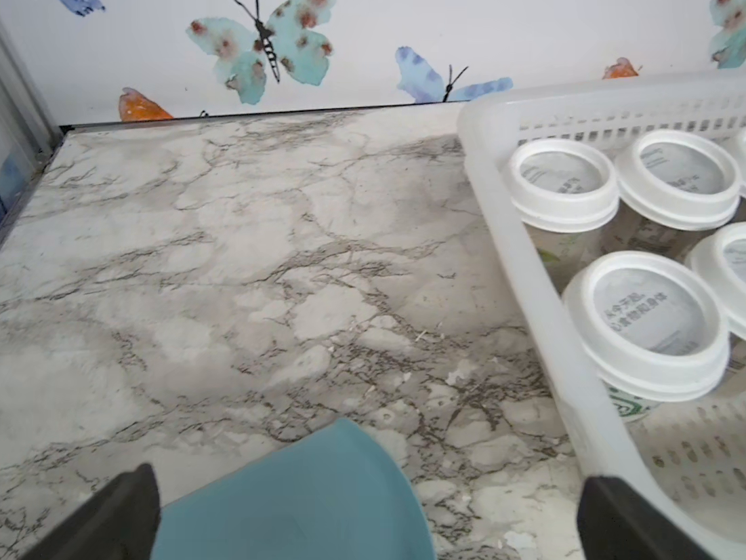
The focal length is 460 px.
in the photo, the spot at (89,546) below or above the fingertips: Below
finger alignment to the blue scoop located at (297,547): Left by 1 inch, down by 6 inches
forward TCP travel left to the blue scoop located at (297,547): 3 inches
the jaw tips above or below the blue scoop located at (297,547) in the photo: Above
